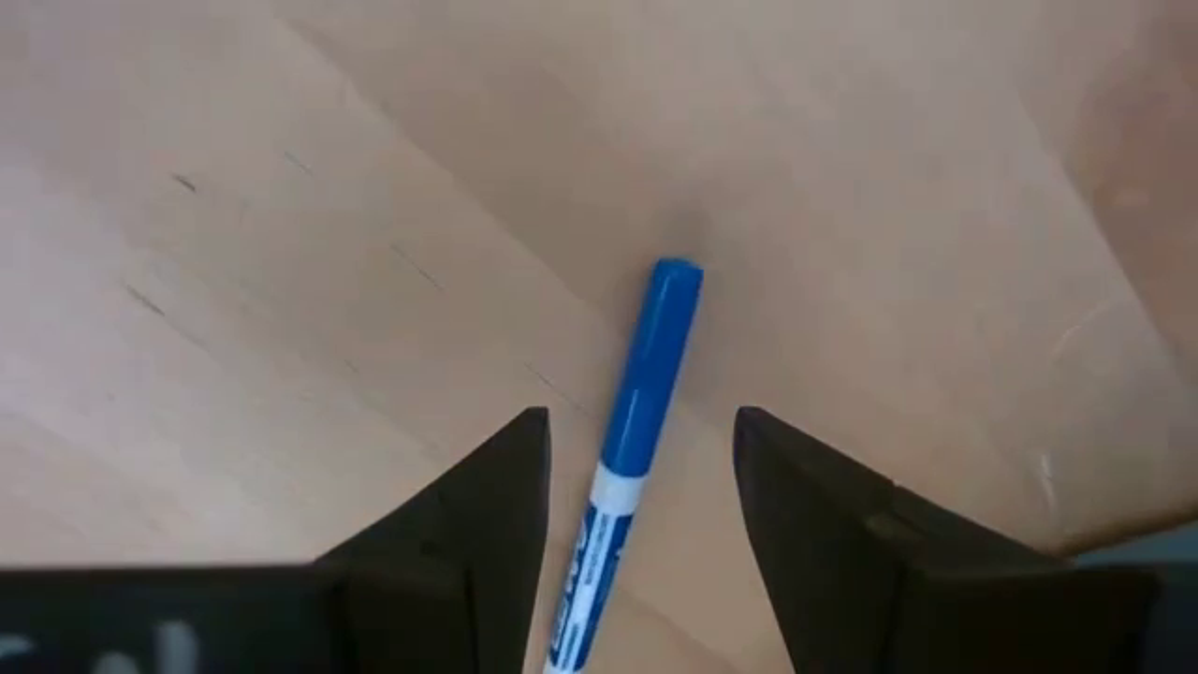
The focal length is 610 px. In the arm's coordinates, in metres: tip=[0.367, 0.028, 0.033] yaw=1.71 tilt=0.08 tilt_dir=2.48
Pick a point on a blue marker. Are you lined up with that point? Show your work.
Blue marker: pixel (637, 405)
Spot straight below the gripper: (645, 409)
Gap right in the image ~ -0.002 m
Gap up in the image ~ 0.001 m
Image right, in the arm's axes = (cos(yaw), sin(yaw)) = (cos(1.71), sin(1.71)) = (-0.139, 0.990)
Image up, in the arm's axes = (-sin(yaw), cos(yaw)) = (-0.990, -0.139)
Move = gap right * image right + gap up * image up = -0.002 * (-0.139, 0.990) + 0.001 * (-0.990, -0.139) = (-0.001, -0.002) m
Target = tip + move = (0.367, 0.028) + (-0.001, -0.002) = (0.366, 0.026) m
Length of the move = sqrt((-0.001)**2 + (-0.002)**2) = 0.002 m
Lined up (within 0.02 m)? 0.002 < 0.02, so yes
